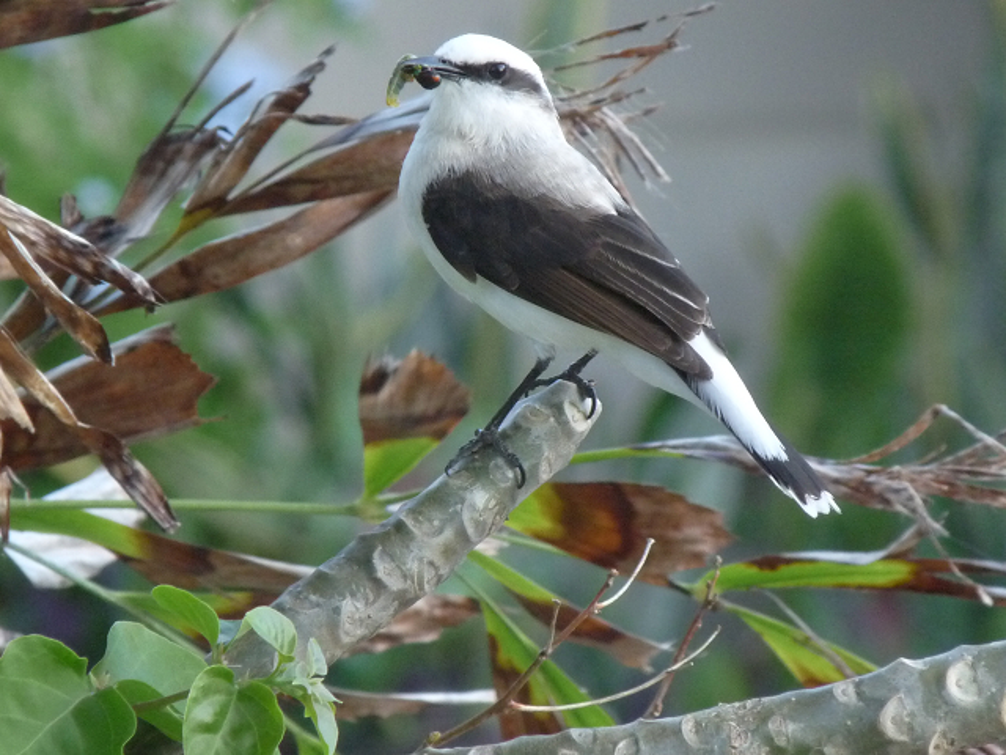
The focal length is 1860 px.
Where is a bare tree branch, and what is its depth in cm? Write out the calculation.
Location: (425, 535)
Edge pixels: (242, 673), (588, 403)
Size in pixels = √((588 − 242)² + (673 − 403)²) = 439 px
Physical size ≈ 8.8 cm
Distance = focal length × physical size / size in pixels = 1860 × 8.8 / 439 = 37.3 cm
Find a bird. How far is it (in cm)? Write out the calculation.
Location: (563, 246)
Edge pixels: (398, 66), (813, 515)
Size in pixels = √((813 − 398)² + (515 − 66)²) = 611 px
Physical size ≈ 15.4 cm
Distance = focal length × physical size / size in pixels = 1860 × 15.4 / 611 = 46.9 cm
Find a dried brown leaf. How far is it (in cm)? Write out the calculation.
Location: (257, 249)
Edge pixels: (99, 312), (389, 195)
Size in pixels = √((389 − 99)² + (312 − 195)²) = 313 px
Physical size ≈ 7.5 cm
Distance = focal length × physical size / size in pixels = 1860 × 7.5 / 313 = 44.6 cm
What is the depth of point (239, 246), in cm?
44.3
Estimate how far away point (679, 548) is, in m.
0.440
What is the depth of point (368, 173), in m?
0.449
